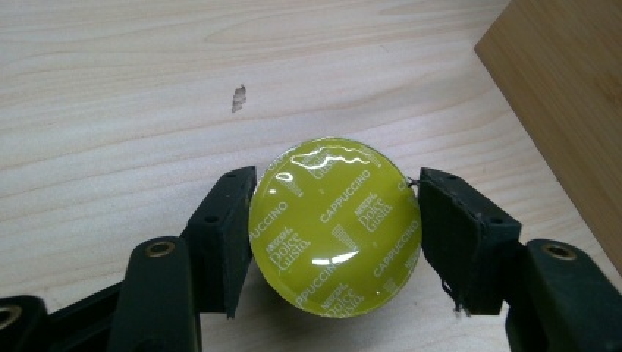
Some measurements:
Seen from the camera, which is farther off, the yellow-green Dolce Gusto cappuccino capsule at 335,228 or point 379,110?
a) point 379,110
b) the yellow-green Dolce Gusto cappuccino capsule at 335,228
a) point 379,110
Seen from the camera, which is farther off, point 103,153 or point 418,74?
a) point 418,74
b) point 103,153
a) point 418,74
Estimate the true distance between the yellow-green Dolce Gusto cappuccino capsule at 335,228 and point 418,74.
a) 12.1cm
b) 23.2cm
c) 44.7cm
a) 12.1cm
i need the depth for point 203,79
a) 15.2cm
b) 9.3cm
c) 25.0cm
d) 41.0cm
a) 15.2cm
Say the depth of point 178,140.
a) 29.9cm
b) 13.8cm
b) 13.8cm
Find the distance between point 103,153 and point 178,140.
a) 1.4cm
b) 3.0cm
b) 3.0cm
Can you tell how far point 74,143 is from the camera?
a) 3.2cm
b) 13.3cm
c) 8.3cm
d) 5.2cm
b) 13.3cm
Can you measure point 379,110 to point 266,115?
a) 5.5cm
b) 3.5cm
a) 5.5cm
